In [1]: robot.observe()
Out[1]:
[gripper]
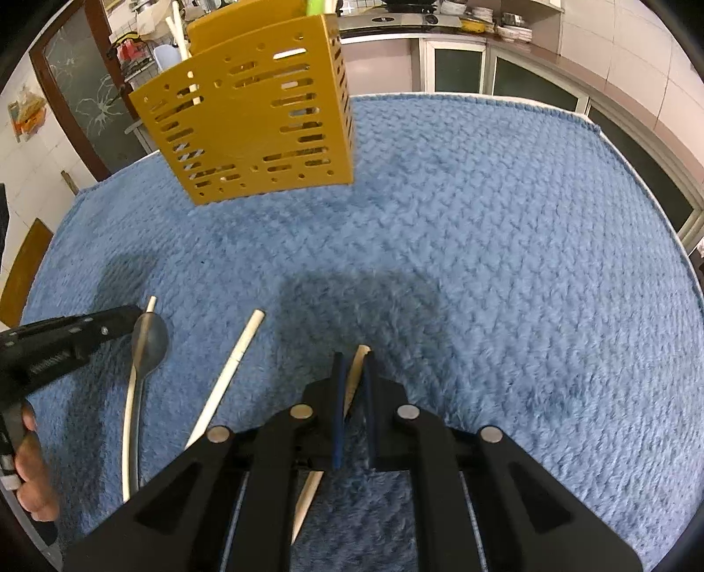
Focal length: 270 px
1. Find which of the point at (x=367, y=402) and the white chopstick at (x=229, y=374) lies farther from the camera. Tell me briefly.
The white chopstick at (x=229, y=374), I'd say.
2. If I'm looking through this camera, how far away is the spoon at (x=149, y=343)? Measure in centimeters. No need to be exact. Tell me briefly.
The spoon at (x=149, y=343) sits about 13 cm away.
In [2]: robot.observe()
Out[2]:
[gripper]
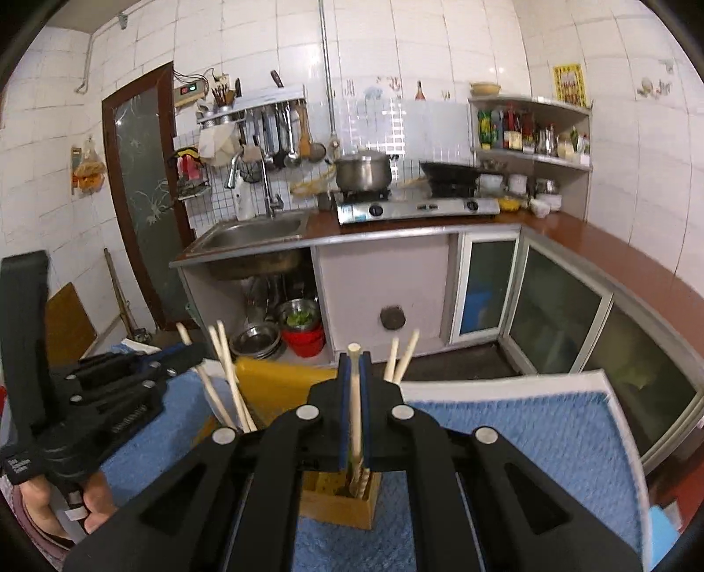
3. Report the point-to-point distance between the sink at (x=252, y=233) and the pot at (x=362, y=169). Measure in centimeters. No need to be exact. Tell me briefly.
I get 55 cm.
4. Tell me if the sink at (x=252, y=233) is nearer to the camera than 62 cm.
no
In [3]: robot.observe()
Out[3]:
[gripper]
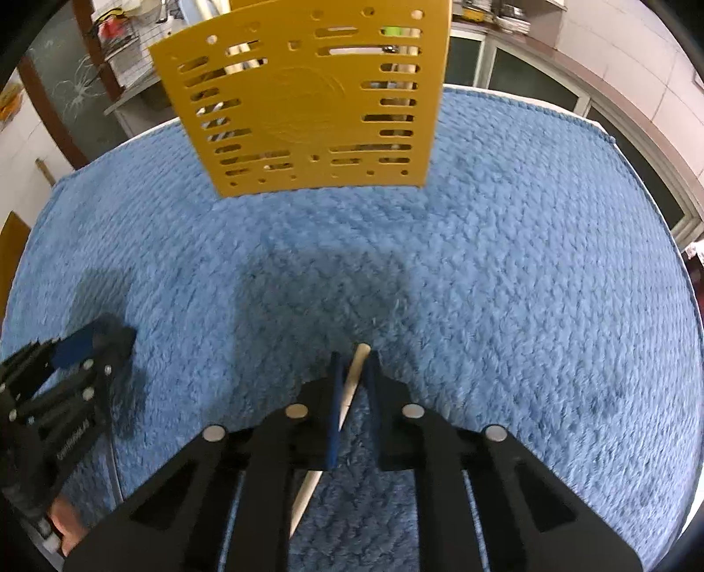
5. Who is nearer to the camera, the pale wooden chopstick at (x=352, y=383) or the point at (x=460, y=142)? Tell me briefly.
It's the pale wooden chopstick at (x=352, y=383).
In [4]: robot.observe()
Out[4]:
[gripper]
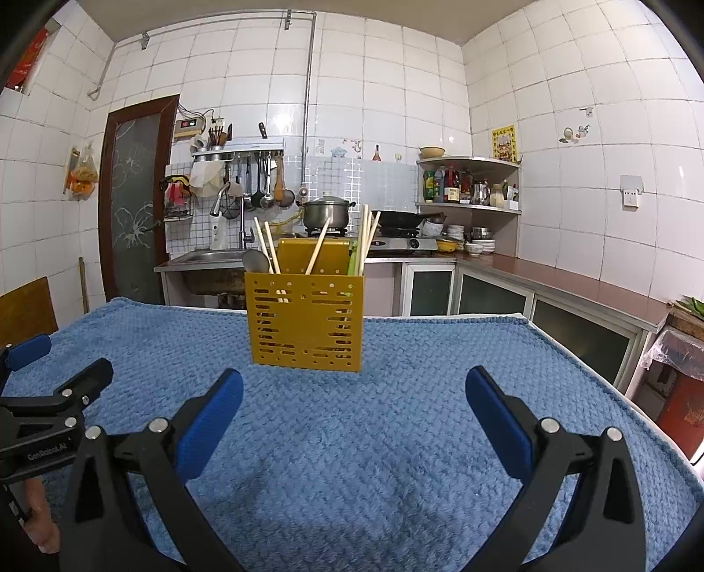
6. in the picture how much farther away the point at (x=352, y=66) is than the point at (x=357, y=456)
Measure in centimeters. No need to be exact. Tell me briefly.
Approximately 128 cm.
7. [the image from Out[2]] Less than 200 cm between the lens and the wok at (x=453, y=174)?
yes
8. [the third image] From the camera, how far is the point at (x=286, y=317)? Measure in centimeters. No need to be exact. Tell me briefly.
The depth is 14 cm.
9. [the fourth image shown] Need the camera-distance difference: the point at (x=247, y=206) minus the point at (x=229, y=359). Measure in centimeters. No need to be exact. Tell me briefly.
The point at (x=247, y=206) sits 114 cm further back.
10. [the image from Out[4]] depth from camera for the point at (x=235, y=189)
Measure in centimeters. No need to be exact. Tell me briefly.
The camera is 133 cm from the point at (x=235, y=189).
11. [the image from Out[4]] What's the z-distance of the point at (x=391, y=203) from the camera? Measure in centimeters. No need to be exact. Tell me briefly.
Looks like 184 cm.
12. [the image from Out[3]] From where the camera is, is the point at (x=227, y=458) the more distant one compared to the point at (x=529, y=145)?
no
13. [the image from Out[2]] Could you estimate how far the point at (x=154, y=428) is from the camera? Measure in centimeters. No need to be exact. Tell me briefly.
Roughly 30 cm from the viewpoint.
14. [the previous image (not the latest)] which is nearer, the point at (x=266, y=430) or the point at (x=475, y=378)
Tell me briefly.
The point at (x=266, y=430) is nearer the lens.
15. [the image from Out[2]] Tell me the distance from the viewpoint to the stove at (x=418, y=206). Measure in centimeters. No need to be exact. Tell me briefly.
About 102 cm.
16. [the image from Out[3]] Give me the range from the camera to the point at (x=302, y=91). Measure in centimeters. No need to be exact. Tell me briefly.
The point at (x=302, y=91) sits about 11 cm away.
